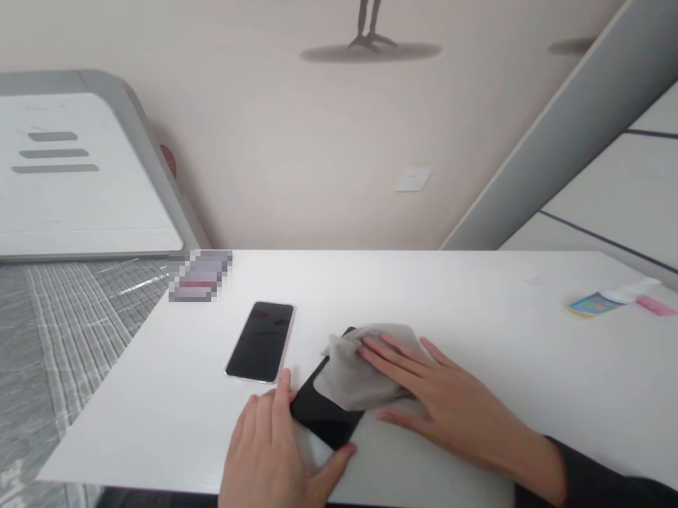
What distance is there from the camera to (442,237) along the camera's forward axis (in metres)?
0.99

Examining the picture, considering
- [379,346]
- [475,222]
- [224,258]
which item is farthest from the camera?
[475,222]

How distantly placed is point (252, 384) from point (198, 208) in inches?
27.36

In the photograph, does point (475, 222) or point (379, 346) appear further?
point (475, 222)

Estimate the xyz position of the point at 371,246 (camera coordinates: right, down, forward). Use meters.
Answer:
(0.118, -0.039, 0.947)

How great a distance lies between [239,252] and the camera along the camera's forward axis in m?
0.47

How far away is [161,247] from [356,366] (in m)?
0.71

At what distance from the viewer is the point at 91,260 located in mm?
612

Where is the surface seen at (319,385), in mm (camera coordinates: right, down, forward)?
(-25, 211, 268)

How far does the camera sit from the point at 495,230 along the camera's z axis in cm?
88.4

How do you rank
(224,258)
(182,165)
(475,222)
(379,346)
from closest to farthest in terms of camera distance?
(379,346)
(224,258)
(182,165)
(475,222)

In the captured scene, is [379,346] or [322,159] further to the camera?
[322,159]

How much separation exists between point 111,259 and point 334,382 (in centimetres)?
88.3

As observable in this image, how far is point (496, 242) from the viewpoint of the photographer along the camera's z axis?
0.90 metres

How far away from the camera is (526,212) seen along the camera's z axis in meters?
0.81

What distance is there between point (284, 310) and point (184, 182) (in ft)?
2.13

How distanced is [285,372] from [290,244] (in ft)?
2.20

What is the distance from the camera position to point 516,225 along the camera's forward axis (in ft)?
2.78

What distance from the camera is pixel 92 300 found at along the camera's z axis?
49.5cm

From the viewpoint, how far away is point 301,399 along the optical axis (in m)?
0.27

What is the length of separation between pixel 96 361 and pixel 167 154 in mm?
729

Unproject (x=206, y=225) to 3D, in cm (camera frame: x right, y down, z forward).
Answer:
(-46.6, -13.3, 71.2)

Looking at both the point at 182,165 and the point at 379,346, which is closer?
the point at 379,346
